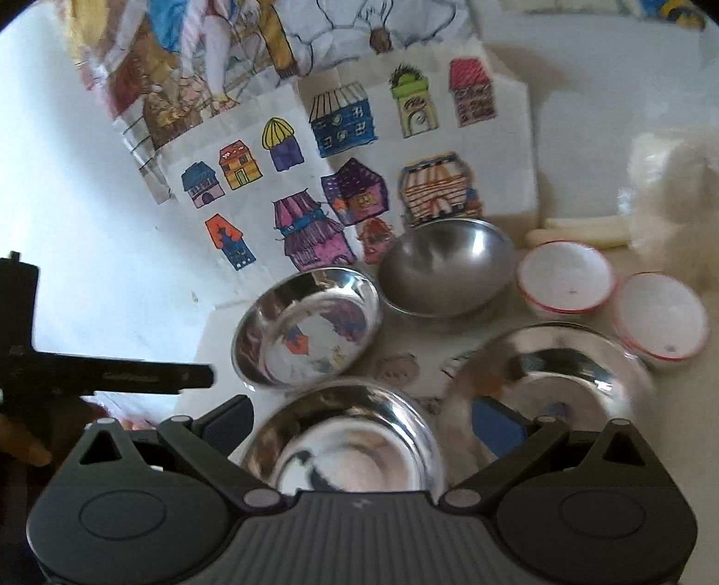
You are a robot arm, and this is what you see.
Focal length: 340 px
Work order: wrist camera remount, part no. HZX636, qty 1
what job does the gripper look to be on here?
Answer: It seems to be handling or sorting bowls on a table, though no bowl is clearly gripped yet.
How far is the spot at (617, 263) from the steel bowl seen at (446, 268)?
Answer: 18.1 cm.
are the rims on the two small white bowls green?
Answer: no, they're red
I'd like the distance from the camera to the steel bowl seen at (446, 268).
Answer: 31.2 cm.
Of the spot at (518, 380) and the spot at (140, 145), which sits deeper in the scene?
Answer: The spot at (140, 145).
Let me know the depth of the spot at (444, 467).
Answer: 18.8 cm.
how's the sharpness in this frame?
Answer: It's a bit soft and smeary, though the main objects are still easy to make out.
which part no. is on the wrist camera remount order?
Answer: HZX636
